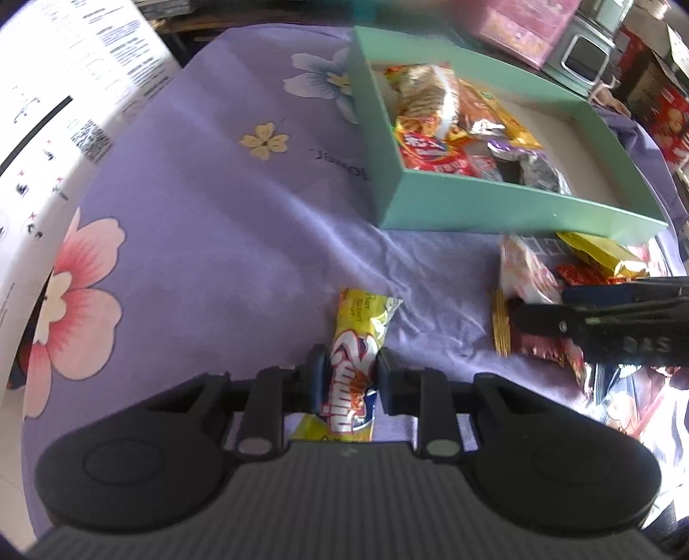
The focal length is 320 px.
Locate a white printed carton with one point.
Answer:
[52, 129]

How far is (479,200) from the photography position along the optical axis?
0.650 feet

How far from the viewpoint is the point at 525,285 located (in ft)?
0.61

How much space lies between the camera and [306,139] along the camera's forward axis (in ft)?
0.80

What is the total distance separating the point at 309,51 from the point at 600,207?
0.36 metres

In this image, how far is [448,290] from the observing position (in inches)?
8.10

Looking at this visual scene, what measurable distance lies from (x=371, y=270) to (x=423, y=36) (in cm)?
40.7

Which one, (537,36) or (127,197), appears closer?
(127,197)

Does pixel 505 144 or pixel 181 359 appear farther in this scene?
pixel 505 144

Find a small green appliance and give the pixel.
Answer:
(590,52)

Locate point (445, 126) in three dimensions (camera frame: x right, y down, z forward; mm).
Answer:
(85, -130, 249)

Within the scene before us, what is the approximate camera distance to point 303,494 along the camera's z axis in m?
0.05

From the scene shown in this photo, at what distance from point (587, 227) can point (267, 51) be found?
40.8 centimetres

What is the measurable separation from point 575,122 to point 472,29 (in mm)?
239

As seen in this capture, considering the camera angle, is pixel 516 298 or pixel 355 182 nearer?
pixel 516 298

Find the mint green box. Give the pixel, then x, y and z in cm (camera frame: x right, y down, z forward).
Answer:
(495,203), at (10.2, -5.1, 20.1)

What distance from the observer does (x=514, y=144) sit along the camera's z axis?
27.9cm

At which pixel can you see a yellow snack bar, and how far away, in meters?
(360, 345), 0.146 meters

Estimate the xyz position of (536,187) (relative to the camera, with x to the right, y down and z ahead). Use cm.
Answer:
(16.0, -7.6, 23.2)

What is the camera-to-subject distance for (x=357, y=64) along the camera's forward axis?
10.33 inches

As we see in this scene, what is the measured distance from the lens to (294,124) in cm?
25.1

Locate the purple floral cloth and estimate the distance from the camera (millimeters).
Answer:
(207, 224), 196 millimeters
